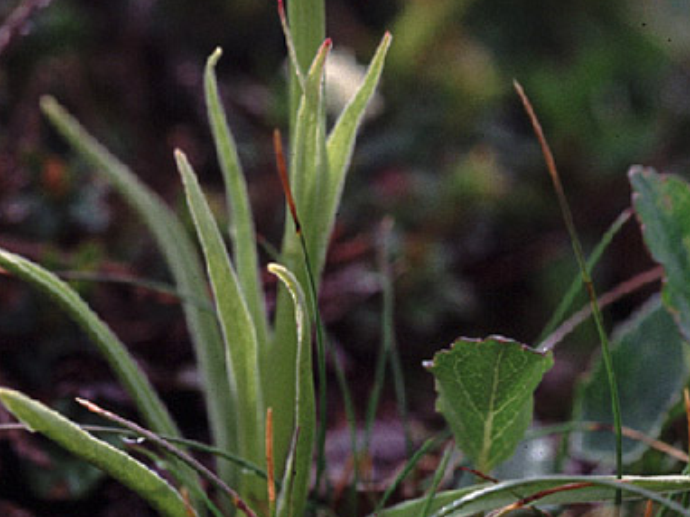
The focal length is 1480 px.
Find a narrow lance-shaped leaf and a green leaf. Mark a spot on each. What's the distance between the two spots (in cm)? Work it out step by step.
Narrow lance-shaped leaf: at (298, 248), depth ≈ 11.1 cm
Green leaf: at (486, 503), depth ≈ 10.7 cm
Gap across the image ≈ 2.2 cm
Depth gap = 11.1 − 10.7 = 0.4 cm
Distance = √(gap across the image² + depth gap²) = √(2.2² + 0.4²) = 2.2 cm
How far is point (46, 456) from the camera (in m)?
0.12
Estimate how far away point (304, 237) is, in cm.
10.9
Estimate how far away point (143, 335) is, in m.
0.14
